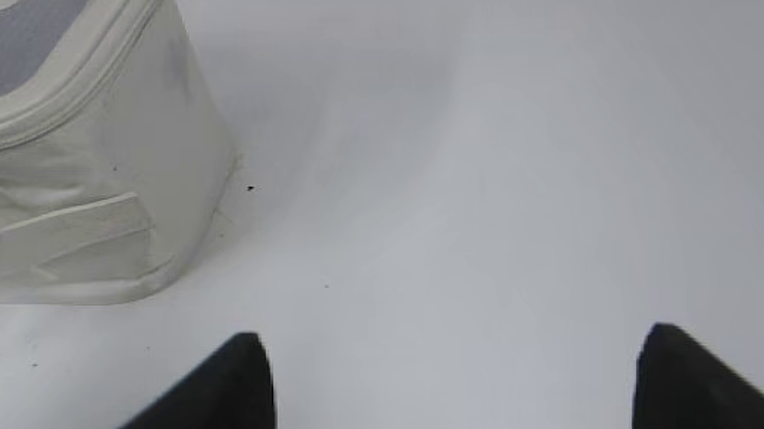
the bag at [81, 160] offset from the gripper tips along pointing direction:
0.211 m
the bag at [81, 160] horizontal offset from tool tip:
0.162 m to the left
